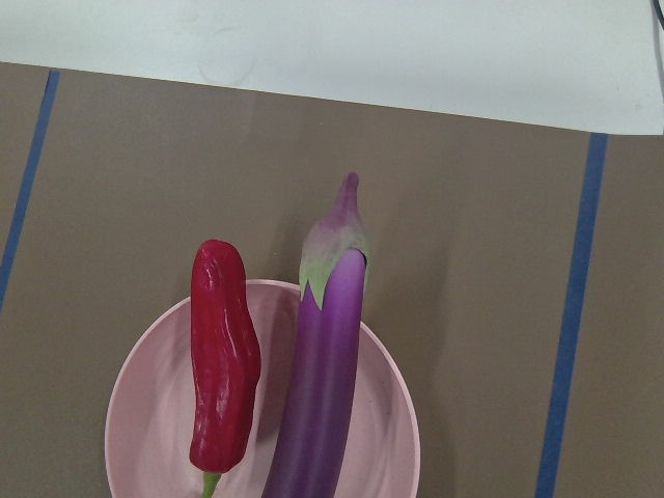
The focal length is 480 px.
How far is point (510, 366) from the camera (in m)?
0.298
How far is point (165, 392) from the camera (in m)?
0.329
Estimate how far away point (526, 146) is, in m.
0.310
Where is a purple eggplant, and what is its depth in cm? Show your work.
Position in the image: (305, 469)
Edges: (297, 333), (358, 343)
Size in the image = √((358 − 297)² + (343 − 333)²) = 62 px
Actual size ≈ 3.5 cm
Distance = focal length × actual size ÷ size in the image = 480 × 3.5 ÷ 62 = 27.1 cm
